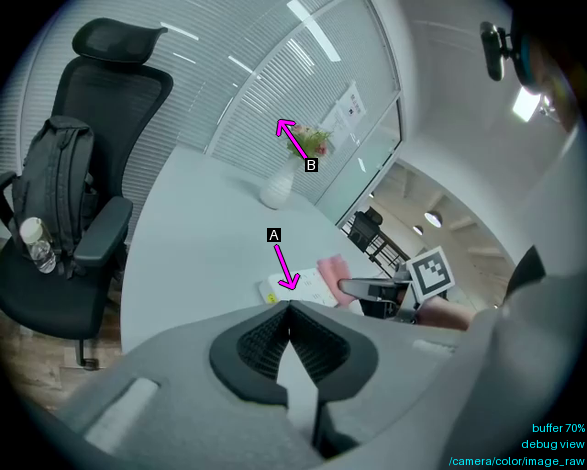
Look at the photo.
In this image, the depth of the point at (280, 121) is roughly 68.7 centimeters.
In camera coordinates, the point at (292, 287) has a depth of 19.7 centimeters.
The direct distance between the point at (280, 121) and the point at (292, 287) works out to 88.9 centimeters.
